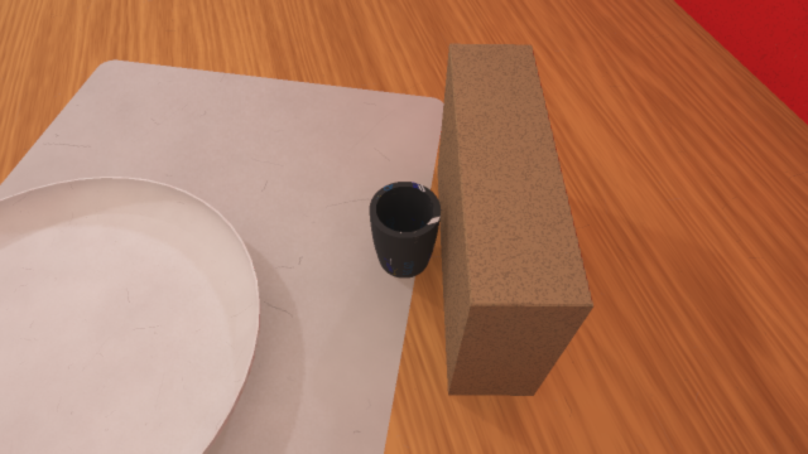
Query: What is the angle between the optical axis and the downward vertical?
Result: 36 deg
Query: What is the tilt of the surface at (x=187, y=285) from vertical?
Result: 90 deg
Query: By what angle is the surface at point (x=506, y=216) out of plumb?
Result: 90 deg
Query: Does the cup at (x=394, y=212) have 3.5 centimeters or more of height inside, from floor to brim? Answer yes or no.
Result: Yes
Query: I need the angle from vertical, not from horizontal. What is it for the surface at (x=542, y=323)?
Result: 0 deg
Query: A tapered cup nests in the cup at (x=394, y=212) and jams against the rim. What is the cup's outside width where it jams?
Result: 3.7 centimeters
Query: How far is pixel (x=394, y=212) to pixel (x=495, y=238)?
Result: 13.0 centimeters
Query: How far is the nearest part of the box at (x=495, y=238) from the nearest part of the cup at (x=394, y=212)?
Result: 0.4 centimeters
